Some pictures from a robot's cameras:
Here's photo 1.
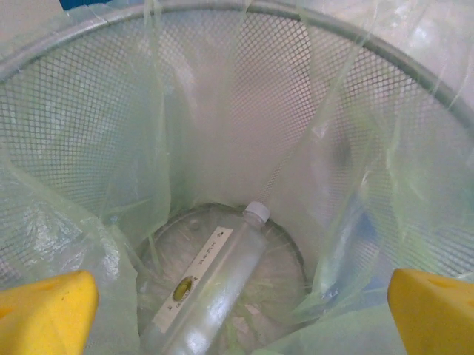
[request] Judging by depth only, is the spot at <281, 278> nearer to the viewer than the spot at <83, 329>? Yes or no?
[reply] No
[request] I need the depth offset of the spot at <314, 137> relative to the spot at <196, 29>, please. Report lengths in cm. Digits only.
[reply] 5.7
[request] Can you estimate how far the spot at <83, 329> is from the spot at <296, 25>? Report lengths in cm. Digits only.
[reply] 18.8
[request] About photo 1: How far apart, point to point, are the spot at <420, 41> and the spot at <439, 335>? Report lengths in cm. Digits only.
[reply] 14.9
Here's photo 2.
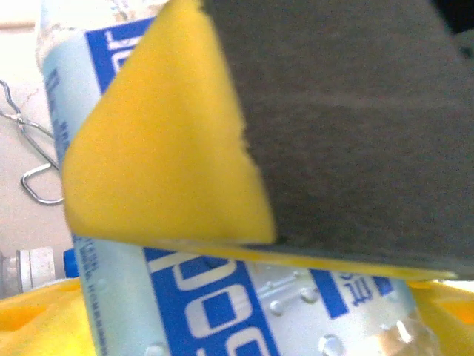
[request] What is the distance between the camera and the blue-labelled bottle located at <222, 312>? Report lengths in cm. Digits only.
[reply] 5.4
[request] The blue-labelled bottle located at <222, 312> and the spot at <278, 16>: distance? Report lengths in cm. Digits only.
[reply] 4.9
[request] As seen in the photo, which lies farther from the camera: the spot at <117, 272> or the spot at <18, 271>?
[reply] spot at <18, 271>
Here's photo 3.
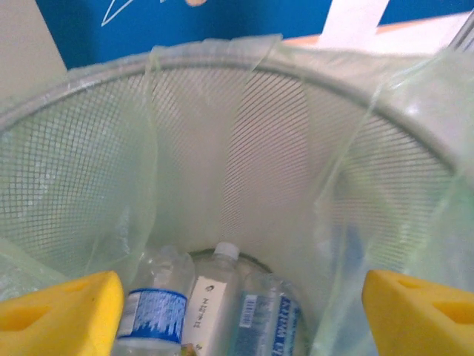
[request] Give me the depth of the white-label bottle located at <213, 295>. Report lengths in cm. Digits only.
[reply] 31.4
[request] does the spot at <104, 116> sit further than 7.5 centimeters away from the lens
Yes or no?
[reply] Yes
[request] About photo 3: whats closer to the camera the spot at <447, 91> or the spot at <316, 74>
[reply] spot at <447, 91>
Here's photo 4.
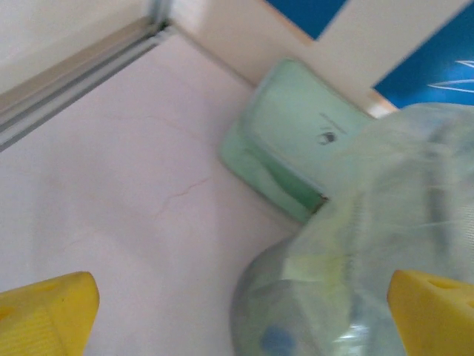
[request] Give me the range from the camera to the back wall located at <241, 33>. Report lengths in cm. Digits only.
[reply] 52.4
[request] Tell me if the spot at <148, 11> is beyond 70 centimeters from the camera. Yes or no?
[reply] No
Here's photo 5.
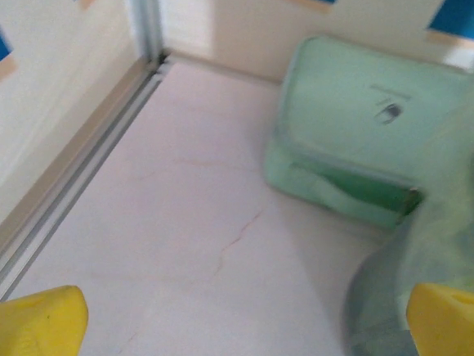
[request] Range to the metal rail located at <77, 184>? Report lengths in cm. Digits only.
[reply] 38.5
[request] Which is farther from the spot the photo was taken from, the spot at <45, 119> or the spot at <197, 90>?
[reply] spot at <197, 90>
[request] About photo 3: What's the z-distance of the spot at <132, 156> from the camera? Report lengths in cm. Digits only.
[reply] 19.8
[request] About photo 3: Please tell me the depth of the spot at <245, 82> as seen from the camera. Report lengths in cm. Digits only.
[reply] 20.3
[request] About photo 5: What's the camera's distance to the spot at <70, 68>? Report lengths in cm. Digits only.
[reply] 38.7
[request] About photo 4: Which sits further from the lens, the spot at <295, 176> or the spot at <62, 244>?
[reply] spot at <295, 176>
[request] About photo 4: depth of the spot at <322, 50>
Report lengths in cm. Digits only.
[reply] 48.7
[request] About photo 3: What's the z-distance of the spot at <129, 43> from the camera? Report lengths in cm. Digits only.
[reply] 39.9
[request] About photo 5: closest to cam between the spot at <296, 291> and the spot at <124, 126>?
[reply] spot at <296, 291>
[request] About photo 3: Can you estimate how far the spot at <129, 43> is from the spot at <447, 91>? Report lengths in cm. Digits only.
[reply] 38.7
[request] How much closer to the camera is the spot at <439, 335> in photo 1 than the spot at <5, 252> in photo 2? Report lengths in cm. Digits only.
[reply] 17.6
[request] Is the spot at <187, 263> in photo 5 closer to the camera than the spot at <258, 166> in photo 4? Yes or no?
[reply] Yes
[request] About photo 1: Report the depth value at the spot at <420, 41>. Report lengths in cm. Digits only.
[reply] 15.6
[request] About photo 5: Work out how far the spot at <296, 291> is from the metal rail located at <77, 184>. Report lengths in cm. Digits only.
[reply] 28.1
